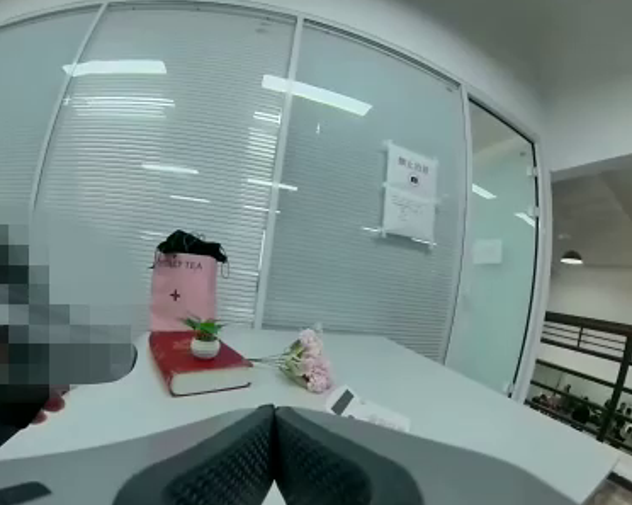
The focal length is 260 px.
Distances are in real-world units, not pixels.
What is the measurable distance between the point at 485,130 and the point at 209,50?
1.837m

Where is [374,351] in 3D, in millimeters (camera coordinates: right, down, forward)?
(235, 376, 955)

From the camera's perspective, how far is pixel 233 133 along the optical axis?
1080mm

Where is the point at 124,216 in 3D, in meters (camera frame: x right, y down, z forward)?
(-0.800, -0.172, 0.910)

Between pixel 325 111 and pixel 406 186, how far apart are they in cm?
55.9

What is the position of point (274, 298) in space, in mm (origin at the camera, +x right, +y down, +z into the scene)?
(-180, 201, 1102)

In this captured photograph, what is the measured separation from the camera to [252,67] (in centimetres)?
112.8

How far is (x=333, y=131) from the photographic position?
1.237 metres

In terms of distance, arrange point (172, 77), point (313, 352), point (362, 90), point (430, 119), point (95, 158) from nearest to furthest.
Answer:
point (313, 352) → point (95, 158) → point (172, 77) → point (362, 90) → point (430, 119)

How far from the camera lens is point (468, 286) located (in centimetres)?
146.1

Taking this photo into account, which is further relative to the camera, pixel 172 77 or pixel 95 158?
pixel 172 77

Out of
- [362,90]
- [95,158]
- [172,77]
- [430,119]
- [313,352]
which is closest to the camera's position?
[313,352]

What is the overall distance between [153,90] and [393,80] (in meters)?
1.284

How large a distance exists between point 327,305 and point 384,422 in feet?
2.580

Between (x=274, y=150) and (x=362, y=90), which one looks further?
(x=362, y=90)

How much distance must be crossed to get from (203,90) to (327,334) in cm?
127.4

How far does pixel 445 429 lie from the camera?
0.421 meters

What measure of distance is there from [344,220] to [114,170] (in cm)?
106.9

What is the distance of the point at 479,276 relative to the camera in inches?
60.83

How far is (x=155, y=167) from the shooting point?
0.962 meters

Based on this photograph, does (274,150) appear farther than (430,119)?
No

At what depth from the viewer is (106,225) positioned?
2.888ft

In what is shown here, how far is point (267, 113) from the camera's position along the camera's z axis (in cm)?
113.5
